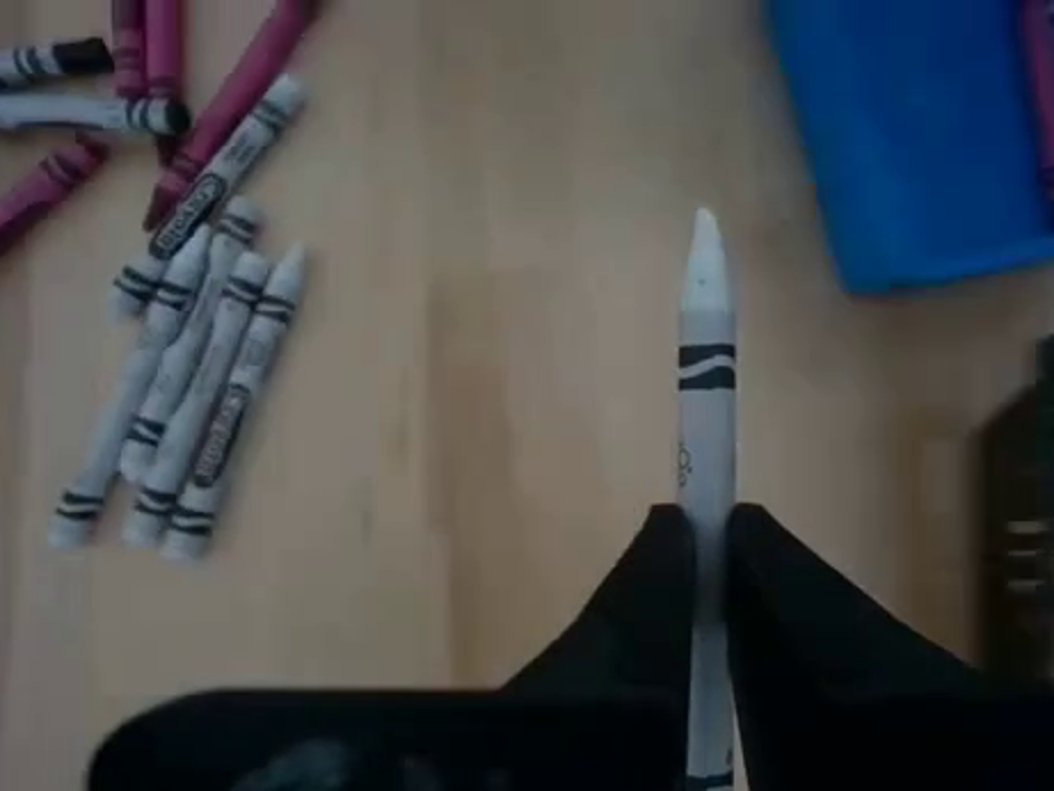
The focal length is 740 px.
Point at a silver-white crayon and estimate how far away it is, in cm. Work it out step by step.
Location: (200, 506)
Endpoints: (177, 558), (301, 248)
Size in the image = √((301 - 177)² + (558 - 248)²) = 334 px
True size ≈ 9.0 cm
Distance from the camera = focal length · true size / size in the image = 740 · 9.0 / 334 = 19.9 cm
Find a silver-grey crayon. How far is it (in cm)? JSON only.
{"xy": [707, 307], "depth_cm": 9.7}
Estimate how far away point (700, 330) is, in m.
0.097
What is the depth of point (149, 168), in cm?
21.3
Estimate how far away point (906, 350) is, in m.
0.222
